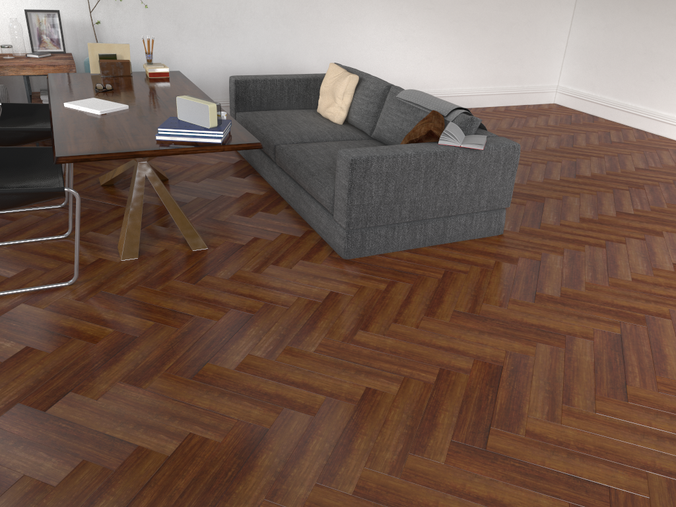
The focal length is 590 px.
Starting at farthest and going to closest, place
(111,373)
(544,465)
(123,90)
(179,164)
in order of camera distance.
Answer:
(179,164), (123,90), (111,373), (544,465)

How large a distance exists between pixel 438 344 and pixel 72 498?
1.69 metres

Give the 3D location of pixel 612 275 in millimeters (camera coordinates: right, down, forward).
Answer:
(1693, 57, 3604)

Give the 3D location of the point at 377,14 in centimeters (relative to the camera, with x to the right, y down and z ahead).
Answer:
(46, -288, 670)

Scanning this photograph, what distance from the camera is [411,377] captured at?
2.61 metres

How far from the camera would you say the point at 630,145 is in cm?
643

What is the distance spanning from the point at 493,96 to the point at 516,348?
5799mm

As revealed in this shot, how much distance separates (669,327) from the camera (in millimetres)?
3102

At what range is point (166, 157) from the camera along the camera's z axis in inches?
206

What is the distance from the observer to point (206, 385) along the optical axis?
2490 mm

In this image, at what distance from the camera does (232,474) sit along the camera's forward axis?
6.80 ft

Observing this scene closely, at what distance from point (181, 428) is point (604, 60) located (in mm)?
7346

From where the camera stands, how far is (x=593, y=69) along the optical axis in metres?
7.66

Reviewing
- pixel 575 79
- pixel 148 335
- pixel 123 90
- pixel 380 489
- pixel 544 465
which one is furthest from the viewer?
pixel 575 79

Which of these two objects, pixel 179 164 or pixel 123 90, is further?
pixel 179 164

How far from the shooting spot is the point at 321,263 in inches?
140

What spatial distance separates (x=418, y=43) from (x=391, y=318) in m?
5.05

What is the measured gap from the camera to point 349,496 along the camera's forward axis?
79.3 inches

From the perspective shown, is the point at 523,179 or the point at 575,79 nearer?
the point at 523,179

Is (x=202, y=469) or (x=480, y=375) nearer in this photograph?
(x=202, y=469)

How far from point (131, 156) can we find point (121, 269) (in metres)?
0.77

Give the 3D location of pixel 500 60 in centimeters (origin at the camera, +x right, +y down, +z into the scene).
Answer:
(212, -269, 766)

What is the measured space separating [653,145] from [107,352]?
618 cm
